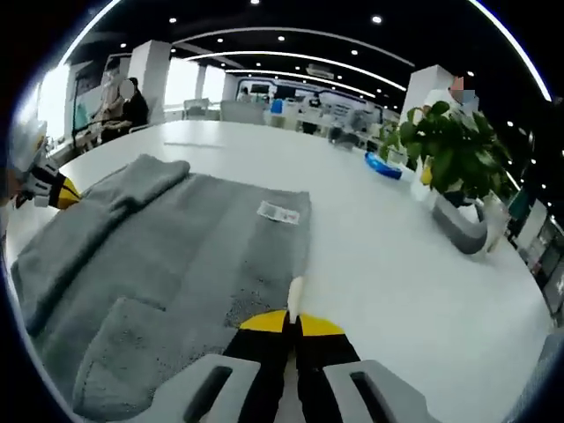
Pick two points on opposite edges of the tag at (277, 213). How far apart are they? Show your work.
True span ≈ 4.4 cm
Edges: (259, 207), (298, 220)
Apparent span = √((298 - 259)² + (220 - 207)²) = 41 px
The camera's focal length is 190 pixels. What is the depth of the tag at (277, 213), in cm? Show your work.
Distance = focal length · true span / apparent span = 190 · 4.4 / 41 = 20.4 cm
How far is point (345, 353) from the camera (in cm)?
6.4
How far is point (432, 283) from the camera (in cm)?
17.0
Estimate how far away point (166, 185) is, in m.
0.194
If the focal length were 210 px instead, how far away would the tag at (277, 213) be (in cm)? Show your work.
Distance = focal length · true span / apparent span = 210 · 4.4 / 41 = 22.5 cm
